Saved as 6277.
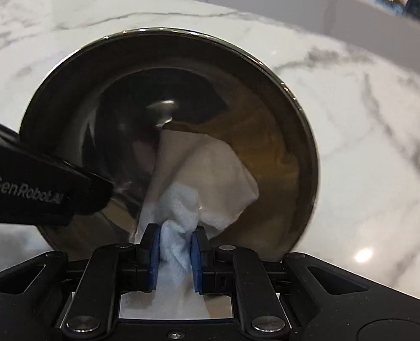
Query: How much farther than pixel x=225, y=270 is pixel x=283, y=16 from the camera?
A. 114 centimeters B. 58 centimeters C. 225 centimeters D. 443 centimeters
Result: A. 114 centimeters
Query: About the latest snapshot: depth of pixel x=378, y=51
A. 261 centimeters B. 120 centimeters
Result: B. 120 centimeters
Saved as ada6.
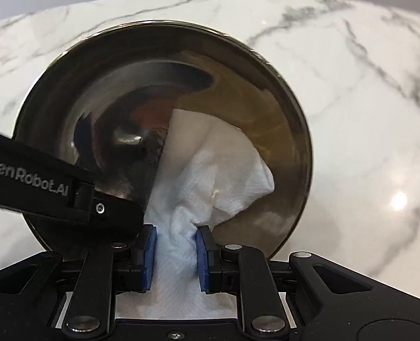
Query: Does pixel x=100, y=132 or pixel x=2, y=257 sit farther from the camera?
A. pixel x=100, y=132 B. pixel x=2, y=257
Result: B. pixel x=2, y=257
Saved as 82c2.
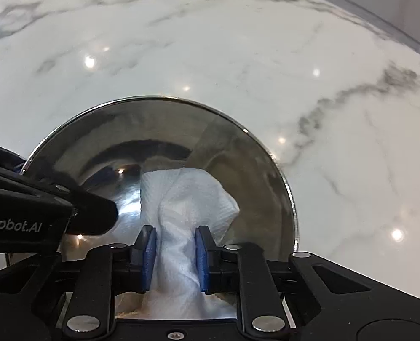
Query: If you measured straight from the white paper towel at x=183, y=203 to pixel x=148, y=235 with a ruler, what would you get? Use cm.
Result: 3 centimeters
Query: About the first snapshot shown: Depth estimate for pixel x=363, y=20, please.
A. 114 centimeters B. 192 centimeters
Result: A. 114 centimeters
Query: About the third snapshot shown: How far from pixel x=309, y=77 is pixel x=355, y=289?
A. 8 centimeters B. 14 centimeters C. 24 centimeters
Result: C. 24 centimeters
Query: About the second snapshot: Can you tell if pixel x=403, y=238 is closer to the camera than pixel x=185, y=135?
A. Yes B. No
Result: B. No
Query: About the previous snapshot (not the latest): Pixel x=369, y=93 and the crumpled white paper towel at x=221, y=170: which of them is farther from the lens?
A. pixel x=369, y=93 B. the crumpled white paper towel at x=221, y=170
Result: A. pixel x=369, y=93
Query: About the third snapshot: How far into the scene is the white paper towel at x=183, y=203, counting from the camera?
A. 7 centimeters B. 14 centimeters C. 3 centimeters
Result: B. 14 centimeters
